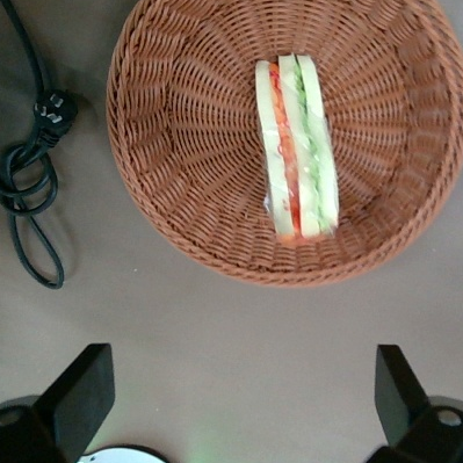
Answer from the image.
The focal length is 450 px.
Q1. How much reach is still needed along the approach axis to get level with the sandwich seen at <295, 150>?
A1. Estimated 18.4 cm.

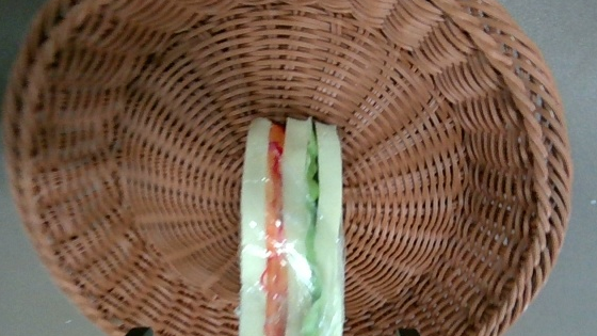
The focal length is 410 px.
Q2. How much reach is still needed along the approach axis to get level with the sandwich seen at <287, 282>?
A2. Estimated 3.3 cm.

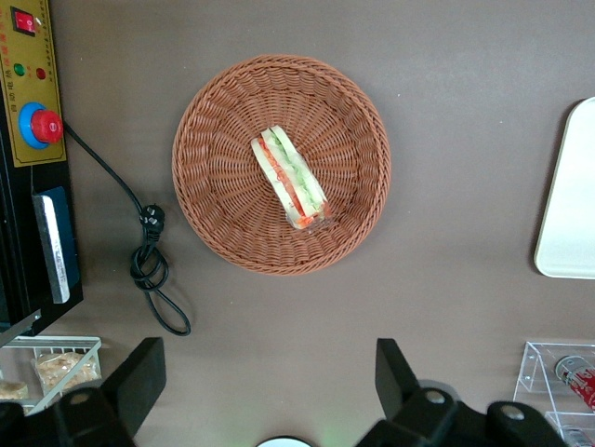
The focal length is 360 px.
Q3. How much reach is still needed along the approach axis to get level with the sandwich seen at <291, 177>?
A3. Estimated 29.4 cm.

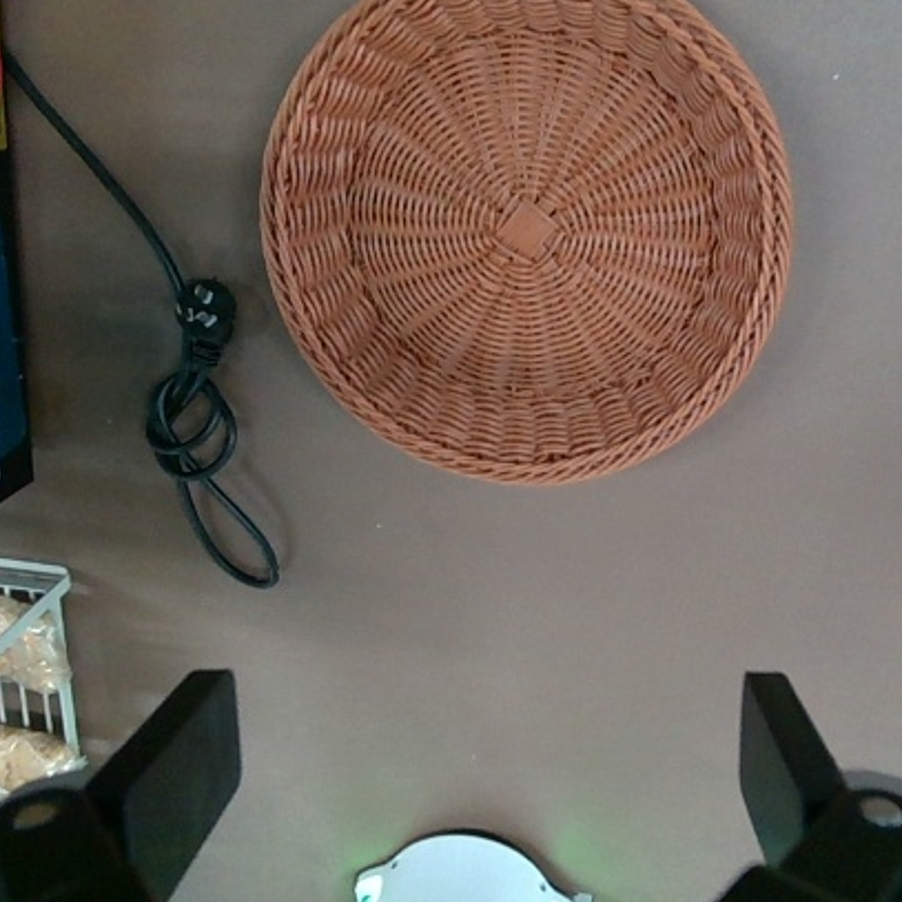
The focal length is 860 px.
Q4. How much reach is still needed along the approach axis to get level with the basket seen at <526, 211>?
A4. Estimated 36.1 cm.

